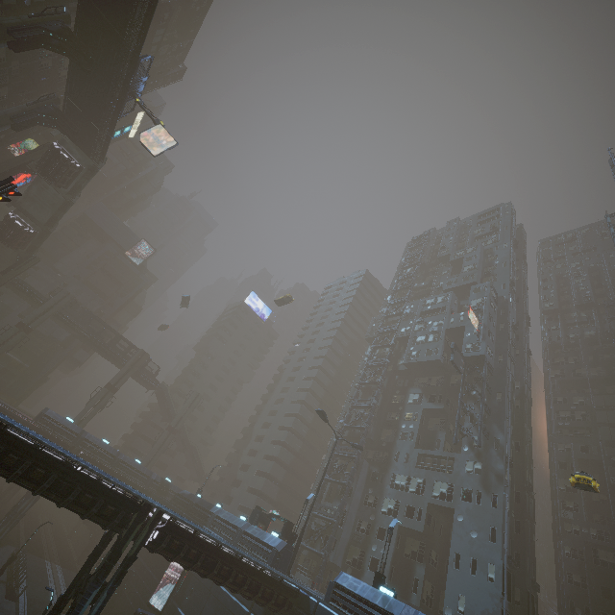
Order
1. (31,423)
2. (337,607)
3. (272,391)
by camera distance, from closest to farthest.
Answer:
(337,607) < (31,423) < (272,391)

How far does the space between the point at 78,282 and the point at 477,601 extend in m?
80.2

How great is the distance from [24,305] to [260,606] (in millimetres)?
69915

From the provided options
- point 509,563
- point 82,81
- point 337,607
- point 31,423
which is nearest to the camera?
point 337,607

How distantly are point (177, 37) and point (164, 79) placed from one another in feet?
25.1

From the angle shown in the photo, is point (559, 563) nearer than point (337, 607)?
No

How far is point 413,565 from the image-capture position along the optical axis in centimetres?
3256

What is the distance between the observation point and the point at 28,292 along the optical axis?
52750mm

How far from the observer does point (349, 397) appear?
55.6 metres

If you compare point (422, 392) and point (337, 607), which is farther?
point (422, 392)

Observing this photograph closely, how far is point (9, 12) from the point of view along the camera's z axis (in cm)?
3156

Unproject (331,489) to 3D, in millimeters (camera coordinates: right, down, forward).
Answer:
(3445, 26648, 45000)

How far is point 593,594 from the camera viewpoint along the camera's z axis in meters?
38.6

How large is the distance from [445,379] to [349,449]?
17.3 metres

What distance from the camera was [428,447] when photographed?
40875 millimetres

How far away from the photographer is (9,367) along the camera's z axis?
188 ft

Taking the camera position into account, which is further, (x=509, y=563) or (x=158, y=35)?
(x=158, y=35)

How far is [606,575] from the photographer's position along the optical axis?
1513 inches

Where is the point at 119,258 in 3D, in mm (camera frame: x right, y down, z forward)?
(-45782, -12060, 74938)

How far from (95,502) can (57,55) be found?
53.9 meters

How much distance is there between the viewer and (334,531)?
36.8 meters

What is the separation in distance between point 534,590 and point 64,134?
71317mm

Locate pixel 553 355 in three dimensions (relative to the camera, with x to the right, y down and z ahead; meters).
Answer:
(50.25, 9.74, 62.94)
